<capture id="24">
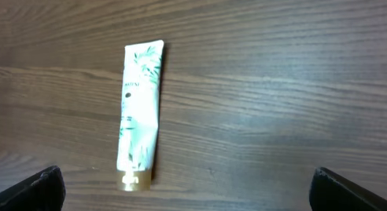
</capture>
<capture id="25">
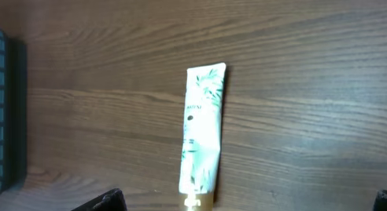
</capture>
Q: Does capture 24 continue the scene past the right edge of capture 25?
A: Yes.
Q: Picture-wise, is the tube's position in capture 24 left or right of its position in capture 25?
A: Left.
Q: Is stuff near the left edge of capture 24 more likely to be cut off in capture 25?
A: No.
